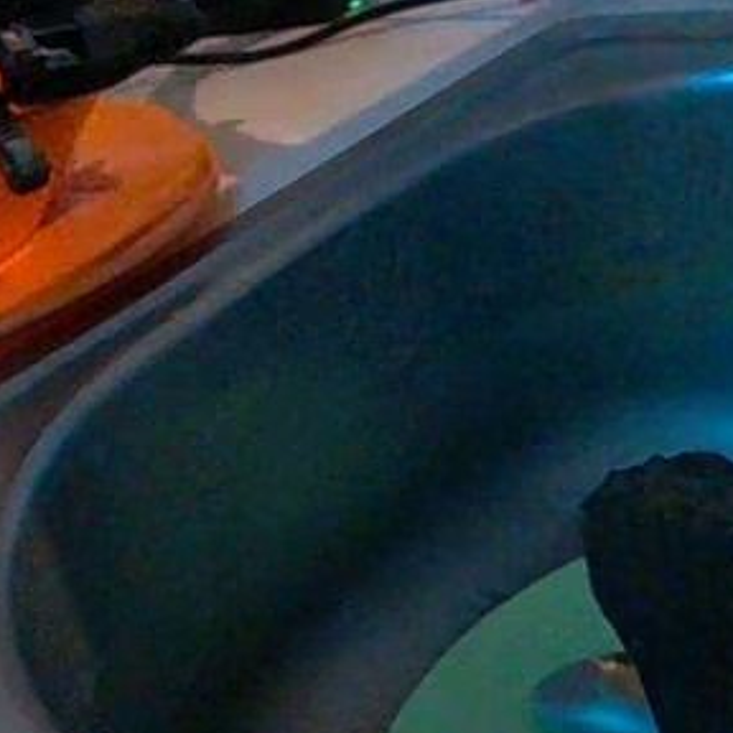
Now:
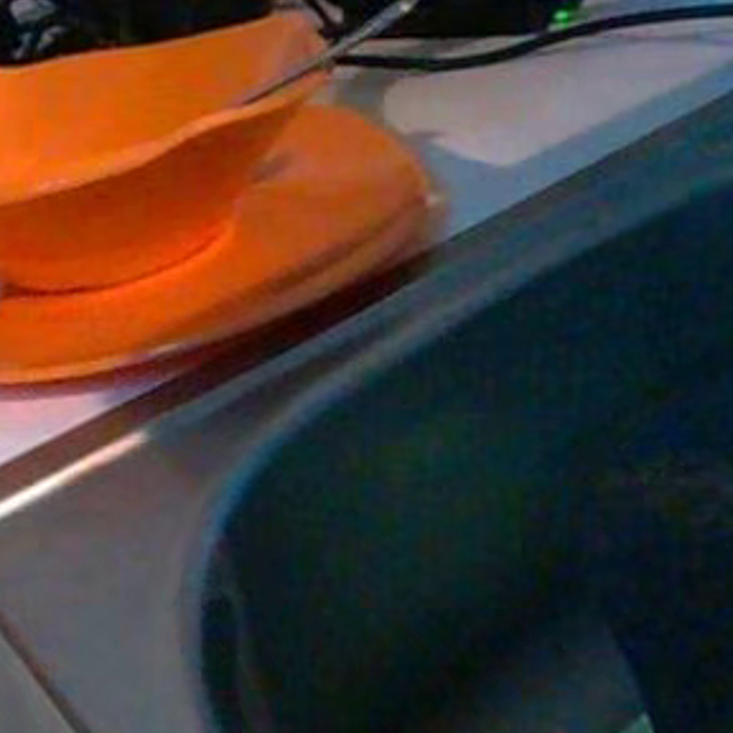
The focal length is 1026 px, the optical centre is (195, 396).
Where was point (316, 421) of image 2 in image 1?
[122, 389]
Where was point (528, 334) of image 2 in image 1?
[319, 294]
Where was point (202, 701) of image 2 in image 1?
[8, 642]
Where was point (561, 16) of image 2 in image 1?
[354, 4]
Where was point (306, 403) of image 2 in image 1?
[111, 374]
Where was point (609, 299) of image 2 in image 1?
[392, 255]
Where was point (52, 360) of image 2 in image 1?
out of view
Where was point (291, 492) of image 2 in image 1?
[103, 457]
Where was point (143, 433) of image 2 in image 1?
out of view
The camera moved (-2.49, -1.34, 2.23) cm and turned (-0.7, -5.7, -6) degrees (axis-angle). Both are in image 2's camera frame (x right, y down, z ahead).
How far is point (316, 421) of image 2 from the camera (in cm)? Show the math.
Match in image 1: (122, 389)
Lens distortion: small
With the camera's turn undone = (122, 389) rotated by (0.7, 5.7, 6) degrees = (226, 374)
Parallax in x = 226 − 316 = -90 px
Pixels from centre = 226 − 195 = 31 px
Depth = (focal length × move right − pixels from centre × move ahead) / parallax = (1026 × (-2.49) − 31 × 2.23) / (-90) = (-2554.74 − 69.13) / (-90) = -2623.87 / (-90) = 29.2 cm
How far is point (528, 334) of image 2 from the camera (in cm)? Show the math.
Match in image 1: (319, 294)
Lens distortion: small
With the camera's turn undone = (319, 294) rotated by (0.7, 5.7, 6) degrees = (435, 299)
Parallax in x = 435 − 528 = -93 px
Pixels from centre = 435 − 195 = 240 px
Depth = (focal length × move right − pixels from centre × move ahead) / parallax = (1026 × (-2.49) − 240 × 2.23) / (-93) = (-2554.74 − 535.2) / (-93) = -3089.94 / (-93) = 33.2 cm
